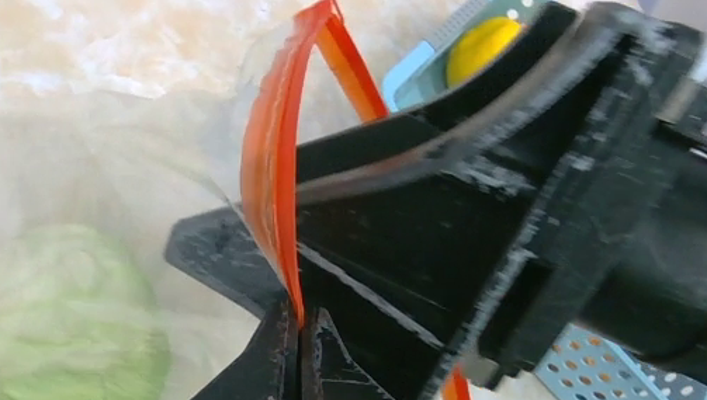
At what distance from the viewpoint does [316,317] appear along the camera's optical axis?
0.13 m

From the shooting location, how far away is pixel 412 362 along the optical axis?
0.482 ft

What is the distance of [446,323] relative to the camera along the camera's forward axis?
0.473ft

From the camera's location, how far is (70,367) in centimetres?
29.3

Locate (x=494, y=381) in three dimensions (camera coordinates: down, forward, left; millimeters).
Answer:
(46, 156, -36)

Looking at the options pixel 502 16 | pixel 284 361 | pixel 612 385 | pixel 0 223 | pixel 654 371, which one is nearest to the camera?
pixel 284 361

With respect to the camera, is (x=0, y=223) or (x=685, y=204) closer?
(x=685, y=204)

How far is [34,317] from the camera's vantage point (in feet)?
0.96

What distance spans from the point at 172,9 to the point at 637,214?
36.1 cm

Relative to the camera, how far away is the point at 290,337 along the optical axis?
0.12 m

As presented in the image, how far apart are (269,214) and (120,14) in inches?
12.27

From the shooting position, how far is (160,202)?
1.164 ft

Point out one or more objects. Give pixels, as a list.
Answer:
- orange-red zipper (283,146)

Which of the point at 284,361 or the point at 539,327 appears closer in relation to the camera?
the point at 284,361

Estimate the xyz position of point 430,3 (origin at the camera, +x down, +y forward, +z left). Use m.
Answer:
(-0.171, 0.553, -0.066)

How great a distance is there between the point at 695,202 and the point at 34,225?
11.83 inches

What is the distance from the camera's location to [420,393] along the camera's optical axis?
5.74 inches

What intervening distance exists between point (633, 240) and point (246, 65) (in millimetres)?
318
